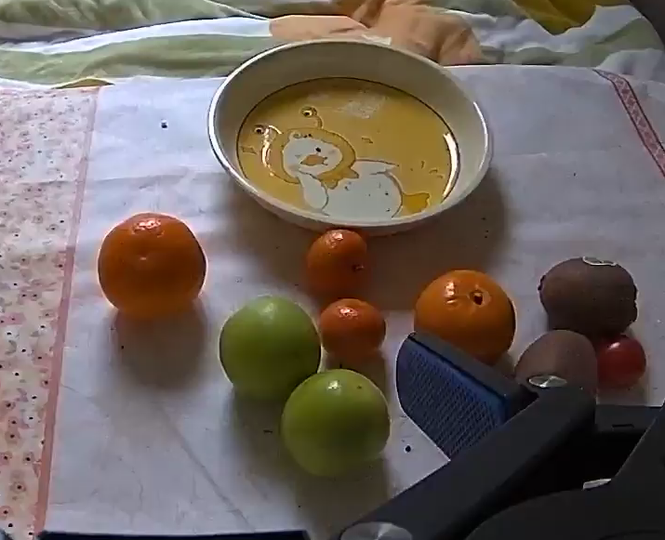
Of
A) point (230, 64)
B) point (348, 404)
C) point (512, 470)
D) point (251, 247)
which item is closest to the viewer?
point (512, 470)

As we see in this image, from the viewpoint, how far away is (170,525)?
0.326 metres

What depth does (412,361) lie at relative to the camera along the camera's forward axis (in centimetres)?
15.0

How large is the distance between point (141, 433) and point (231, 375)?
59 mm

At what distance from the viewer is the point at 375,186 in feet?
1.567

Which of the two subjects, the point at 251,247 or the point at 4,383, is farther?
the point at 251,247

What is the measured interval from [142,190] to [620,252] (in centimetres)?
34.1

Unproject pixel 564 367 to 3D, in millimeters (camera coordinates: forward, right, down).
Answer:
(365, 129, 55)

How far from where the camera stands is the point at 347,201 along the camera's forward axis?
467 mm

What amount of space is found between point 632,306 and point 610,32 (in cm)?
64.6

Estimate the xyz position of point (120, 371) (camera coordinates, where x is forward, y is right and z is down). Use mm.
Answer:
(379, -118, 59)

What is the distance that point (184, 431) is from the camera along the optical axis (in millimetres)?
360

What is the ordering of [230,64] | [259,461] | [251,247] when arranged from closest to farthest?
[259,461], [251,247], [230,64]

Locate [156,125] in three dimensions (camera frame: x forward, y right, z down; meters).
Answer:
(0.508, -0.133, -0.110)

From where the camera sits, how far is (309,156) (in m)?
0.491

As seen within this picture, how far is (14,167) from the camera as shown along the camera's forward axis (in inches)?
18.47

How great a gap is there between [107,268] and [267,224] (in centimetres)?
12.0

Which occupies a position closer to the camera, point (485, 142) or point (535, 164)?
point (485, 142)

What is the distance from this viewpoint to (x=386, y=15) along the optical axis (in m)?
0.945

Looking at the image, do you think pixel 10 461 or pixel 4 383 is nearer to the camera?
pixel 10 461

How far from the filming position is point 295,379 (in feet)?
1.164

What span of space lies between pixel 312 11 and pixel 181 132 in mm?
523

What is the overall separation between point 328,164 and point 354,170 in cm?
1.9
